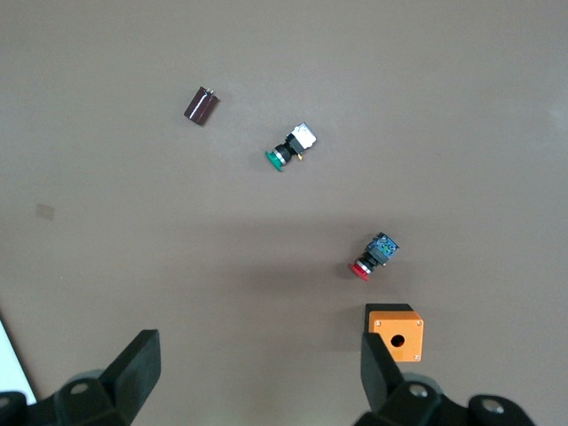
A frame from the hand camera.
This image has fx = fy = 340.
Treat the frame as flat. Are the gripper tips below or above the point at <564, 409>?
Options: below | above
above
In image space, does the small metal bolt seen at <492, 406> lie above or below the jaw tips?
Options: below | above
below
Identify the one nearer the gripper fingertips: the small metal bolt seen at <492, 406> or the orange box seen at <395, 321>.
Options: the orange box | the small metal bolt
the small metal bolt
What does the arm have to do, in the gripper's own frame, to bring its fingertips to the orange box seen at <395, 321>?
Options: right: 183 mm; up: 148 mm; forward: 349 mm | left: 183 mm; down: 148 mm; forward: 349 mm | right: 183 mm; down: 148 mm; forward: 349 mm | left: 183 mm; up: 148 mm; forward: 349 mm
right: 183 mm; down: 148 mm; forward: 349 mm
